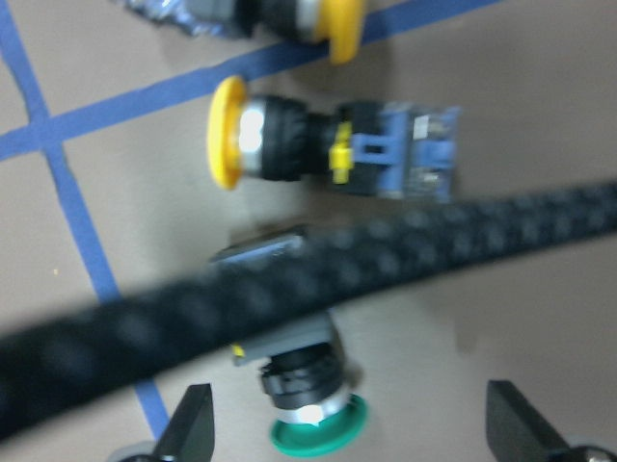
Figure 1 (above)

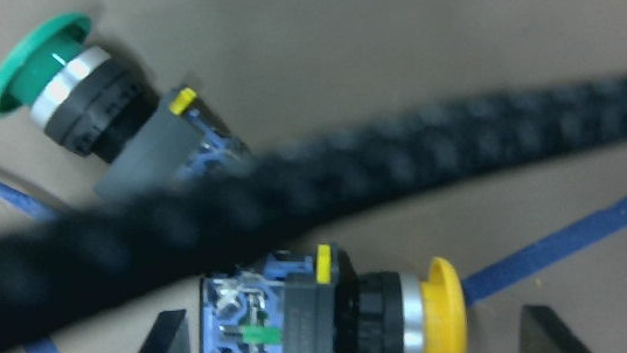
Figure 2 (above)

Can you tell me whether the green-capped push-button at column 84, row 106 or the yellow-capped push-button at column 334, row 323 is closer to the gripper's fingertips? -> the yellow-capped push-button
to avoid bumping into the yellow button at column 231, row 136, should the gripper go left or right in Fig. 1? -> right
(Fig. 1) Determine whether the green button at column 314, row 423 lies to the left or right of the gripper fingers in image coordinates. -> left
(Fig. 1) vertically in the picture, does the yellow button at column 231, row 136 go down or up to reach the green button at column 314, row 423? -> down
